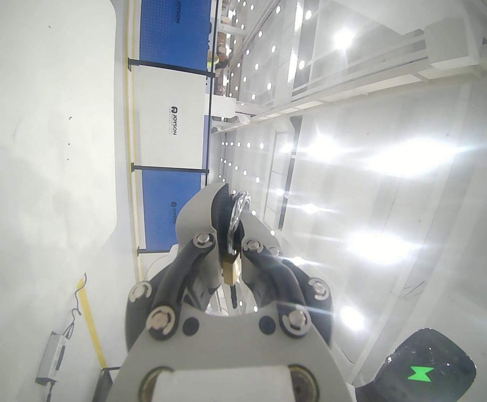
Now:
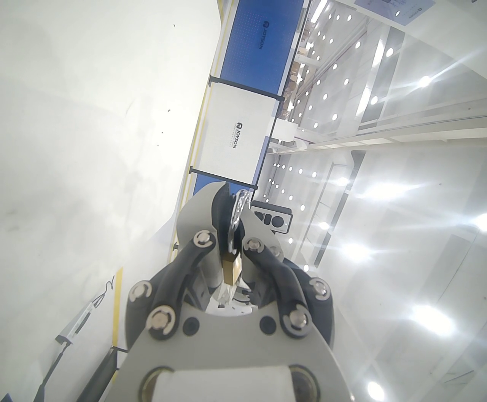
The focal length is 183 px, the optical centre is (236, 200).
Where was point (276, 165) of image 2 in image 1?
[224, 143]
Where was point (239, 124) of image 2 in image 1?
[174, 108]
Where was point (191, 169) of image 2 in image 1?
[133, 167]
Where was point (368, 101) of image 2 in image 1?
[296, 66]
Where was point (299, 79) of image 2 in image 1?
[228, 50]
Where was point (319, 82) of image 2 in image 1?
[248, 52]
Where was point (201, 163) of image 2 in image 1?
[142, 157]
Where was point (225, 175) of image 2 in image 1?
[172, 165]
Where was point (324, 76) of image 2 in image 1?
[252, 45]
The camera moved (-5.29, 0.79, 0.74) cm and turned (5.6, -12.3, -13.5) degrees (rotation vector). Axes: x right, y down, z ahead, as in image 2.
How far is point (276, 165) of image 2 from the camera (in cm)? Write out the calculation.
Match in image 1: (224, 143)
Lens distortion: small
Corrected for the turn = (224, 143) rotated by (-5.6, 12.3, 13.5) degrees = (275, 165)
Shift in x = 275 - 276 = -1 px, too small to triangulate
Depth by eye ≈ 740.6 cm
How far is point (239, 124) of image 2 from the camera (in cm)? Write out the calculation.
Match in image 1: (174, 108)
Lens distortion: small
Corrected for the turn = (174, 108) rotated by (-5.6, 12.3, 13.5) degrees = (236, 126)
Shift in x = 236 - 239 = -3 px, too small to triangulate
Depth by eye ≈ 280.1 cm
